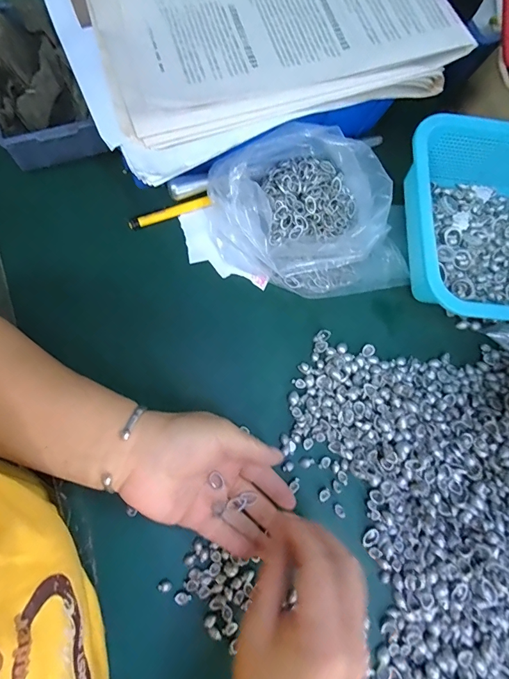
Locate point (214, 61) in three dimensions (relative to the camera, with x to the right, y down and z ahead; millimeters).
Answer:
(-31, -216, 274)

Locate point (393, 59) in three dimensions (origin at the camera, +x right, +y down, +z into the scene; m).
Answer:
(0.108, -0.219, 0.284)

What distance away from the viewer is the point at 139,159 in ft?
0.871

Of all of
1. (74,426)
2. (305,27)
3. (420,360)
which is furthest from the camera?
(420,360)

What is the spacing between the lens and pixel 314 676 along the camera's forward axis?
8.77 inches

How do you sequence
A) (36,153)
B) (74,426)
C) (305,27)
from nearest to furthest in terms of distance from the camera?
(74,426), (305,27), (36,153)

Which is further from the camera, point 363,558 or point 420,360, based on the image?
point 420,360

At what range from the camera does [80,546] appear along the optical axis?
12.34 inches

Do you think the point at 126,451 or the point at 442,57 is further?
the point at 442,57

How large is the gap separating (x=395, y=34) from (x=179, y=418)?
33.9cm

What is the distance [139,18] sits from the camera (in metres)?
0.273

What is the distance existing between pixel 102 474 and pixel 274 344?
0.180 metres

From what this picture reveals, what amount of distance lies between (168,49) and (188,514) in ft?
1.144

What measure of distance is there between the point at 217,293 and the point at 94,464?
0.590 feet

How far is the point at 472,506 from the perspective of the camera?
35.8 centimetres

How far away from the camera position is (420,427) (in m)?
0.362

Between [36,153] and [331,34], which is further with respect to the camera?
[36,153]

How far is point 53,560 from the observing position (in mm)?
220

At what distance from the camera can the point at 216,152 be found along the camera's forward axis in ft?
0.898

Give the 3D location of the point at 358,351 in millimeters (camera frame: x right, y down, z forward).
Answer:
(98, 9, 378)

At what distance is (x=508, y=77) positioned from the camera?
34.8 centimetres

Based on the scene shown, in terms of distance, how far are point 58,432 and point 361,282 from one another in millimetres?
293

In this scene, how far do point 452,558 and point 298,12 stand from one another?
0.467 meters
